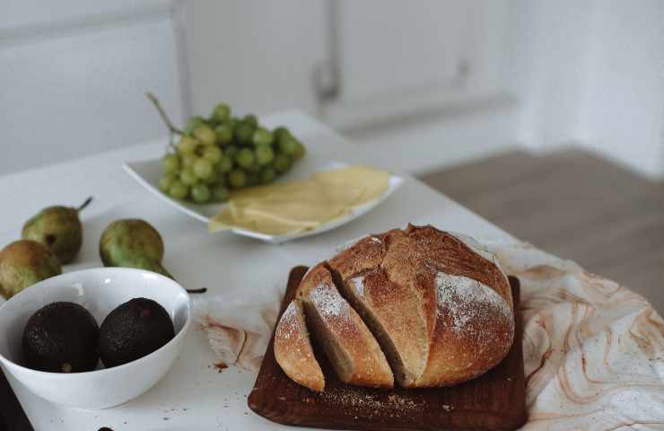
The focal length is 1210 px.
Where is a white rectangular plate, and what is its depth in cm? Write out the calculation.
Position in the image: (210, 210)
Edges: (124, 167), (390, 194)
Size in the image = √((390 − 124)² + (194 − 167)²) = 267 px
Actual size ≈ 30.8 cm
Depth = focal length × actual size / size in the image = 1210 × 30.8 / 267 = 139.6 cm
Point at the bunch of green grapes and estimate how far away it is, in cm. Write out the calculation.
Position in the image: (225, 157)
Edges: (159, 180), (297, 139)
Size in the image = √((297 − 159)² + (180 − 139)²) = 144 px
Actual size ≈ 16.6 cm
Depth = focal length × actual size / size in the image = 1210 × 16.6 / 144 = 139.5 cm
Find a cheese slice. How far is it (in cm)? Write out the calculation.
Position in the image: (302, 202)
Edges: (209, 225), (388, 179)
Size in the image = √((388 − 209)² + (225 − 179)²) = 185 px
Actual size ≈ 20.9 cm
Depth = focal length × actual size / size in the image = 1210 × 20.9 / 185 = 136.7 cm
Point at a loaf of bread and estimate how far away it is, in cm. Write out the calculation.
Position in the image: (404, 312)
Edges: (276, 329), (511, 297)
Size in the image = √((511 − 276)² + (329 − 297)²) = 237 px
Actual size ≈ 21.0 cm
Depth = focal length × actual size / size in the image = 1210 × 21.0 / 237 = 107.2 cm
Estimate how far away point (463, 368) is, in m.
1.05
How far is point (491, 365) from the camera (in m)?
1.07
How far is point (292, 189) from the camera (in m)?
1.40
